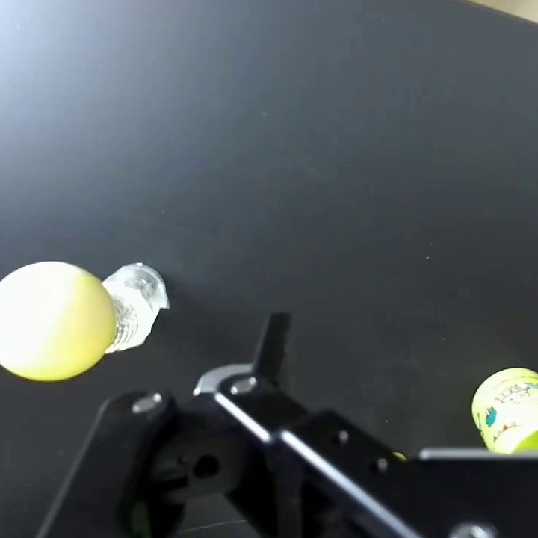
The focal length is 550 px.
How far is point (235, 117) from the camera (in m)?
0.451
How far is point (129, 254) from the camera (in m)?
0.483
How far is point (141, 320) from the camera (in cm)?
43.4
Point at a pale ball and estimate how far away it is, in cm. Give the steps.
Position in the image: (46, 322)
Edges: (48, 261), (48, 380)
Size in the image = 380 - 261 = 119 px
Real size ≈ 7.2 cm
Depth = focal length × real size / size in the image = 550 × 7.2 / 119 = 33.3 cm
